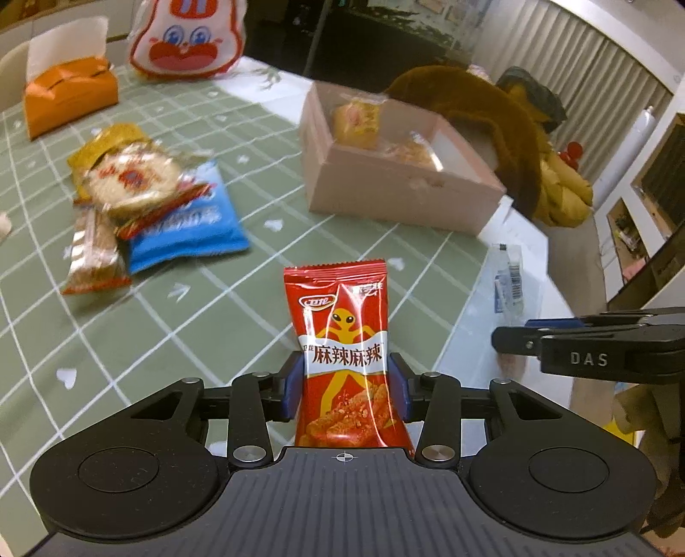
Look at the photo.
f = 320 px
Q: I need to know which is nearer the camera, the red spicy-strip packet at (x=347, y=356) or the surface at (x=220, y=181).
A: The red spicy-strip packet at (x=347, y=356).
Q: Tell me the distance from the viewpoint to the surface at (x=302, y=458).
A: About 6.0 centimeters.
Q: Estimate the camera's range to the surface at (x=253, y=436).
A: About 6.7 centimeters.
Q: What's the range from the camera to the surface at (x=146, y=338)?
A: About 17.3 centimeters.
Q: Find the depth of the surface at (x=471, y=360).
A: About 23.9 centimeters.
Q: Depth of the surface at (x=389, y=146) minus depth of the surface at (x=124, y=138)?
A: About 15.7 centimeters.
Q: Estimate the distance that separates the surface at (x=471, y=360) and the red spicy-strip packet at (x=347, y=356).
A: About 13.6 centimeters.
